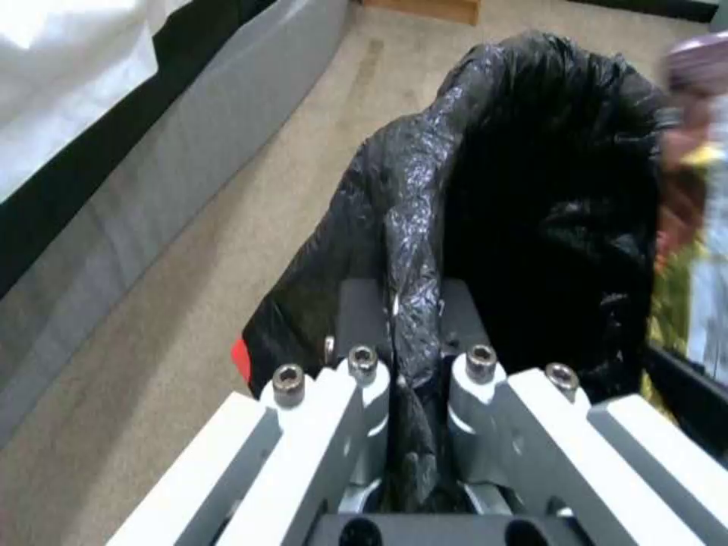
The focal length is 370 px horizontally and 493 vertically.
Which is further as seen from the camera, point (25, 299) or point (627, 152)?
point (25, 299)

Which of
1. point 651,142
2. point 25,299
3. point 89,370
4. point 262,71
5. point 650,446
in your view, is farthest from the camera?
point 262,71

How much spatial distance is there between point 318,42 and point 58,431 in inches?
30.49

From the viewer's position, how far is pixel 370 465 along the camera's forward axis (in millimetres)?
90

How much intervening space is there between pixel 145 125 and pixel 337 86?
571 millimetres

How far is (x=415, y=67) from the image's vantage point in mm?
1053

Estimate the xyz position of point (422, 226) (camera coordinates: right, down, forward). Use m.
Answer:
(0.016, -0.010, 0.104)

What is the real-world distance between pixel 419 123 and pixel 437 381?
68 mm

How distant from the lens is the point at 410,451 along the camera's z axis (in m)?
0.087

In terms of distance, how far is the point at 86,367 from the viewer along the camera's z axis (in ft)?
1.690

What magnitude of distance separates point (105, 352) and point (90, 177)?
0.702ft

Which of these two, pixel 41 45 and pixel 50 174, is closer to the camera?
pixel 41 45

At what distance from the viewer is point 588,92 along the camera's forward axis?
0.538 ft

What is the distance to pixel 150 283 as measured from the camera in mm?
596

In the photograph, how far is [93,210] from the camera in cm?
47.9

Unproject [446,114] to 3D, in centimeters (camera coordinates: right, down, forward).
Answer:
(2.7, -3.9, 12.3)

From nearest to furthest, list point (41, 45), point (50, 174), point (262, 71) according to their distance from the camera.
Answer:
point (41, 45), point (50, 174), point (262, 71)

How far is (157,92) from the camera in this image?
0.492 metres

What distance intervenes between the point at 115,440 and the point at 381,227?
0.509m

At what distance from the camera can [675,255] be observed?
0.442 ft

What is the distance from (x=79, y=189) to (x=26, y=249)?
70 millimetres

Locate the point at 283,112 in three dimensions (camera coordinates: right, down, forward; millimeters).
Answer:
(-184, -271, 834)
